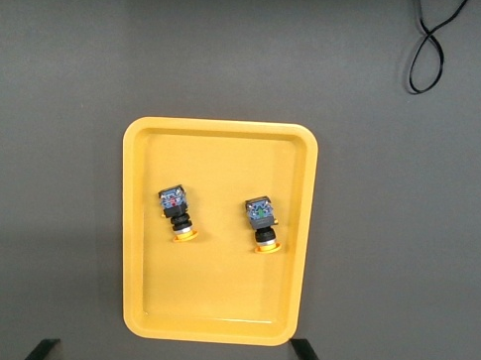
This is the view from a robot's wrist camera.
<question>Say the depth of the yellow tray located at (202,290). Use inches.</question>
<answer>23.7 inches</answer>
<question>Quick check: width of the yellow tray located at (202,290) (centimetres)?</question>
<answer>26.3 centimetres</answer>
